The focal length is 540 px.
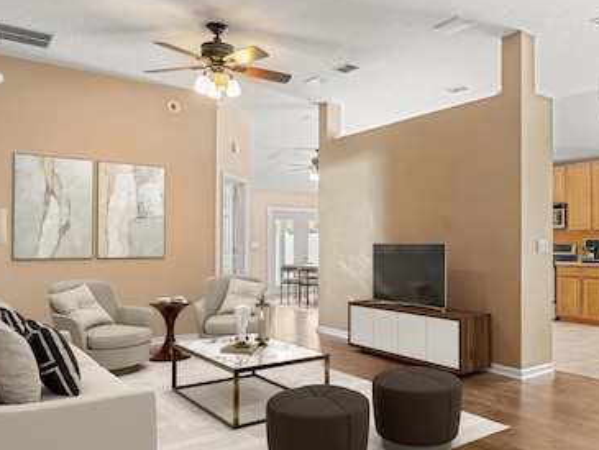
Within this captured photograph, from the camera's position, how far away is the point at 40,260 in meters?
6.09

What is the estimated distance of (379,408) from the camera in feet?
10.4

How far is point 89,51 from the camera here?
5729 mm

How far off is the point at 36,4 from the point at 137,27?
2.45 feet

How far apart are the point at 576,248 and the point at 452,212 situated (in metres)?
4.34

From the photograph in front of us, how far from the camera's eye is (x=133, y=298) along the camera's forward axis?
656cm

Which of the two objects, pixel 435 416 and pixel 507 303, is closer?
pixel 435 416

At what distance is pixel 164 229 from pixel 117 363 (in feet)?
6.89

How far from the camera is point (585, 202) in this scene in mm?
8237

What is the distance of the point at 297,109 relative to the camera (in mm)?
7799

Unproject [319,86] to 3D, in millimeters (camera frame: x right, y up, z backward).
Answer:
(257, 1659, -6593)

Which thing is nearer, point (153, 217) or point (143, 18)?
point (143, 18)

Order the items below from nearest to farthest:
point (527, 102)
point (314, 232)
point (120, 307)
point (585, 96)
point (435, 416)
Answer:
point (435, 416)
point (527, 102)
point (120, 307)
point (585, 96)
point (314, 232)

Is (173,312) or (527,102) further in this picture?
(173,312)

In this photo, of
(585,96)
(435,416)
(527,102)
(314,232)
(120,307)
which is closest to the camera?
(435,416)

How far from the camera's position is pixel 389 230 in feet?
20.8

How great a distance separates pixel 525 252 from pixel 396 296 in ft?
4.85

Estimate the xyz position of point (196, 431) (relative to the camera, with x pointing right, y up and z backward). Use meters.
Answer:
(-0.65, -1.33, -3.61)

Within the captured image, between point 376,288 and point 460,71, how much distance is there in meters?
2.53

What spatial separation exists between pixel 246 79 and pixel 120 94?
1.44 m

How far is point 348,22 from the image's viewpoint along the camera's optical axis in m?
4.70

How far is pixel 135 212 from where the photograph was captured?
21.5ft

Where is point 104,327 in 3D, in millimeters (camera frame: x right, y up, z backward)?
(-1759, -945, -5260)
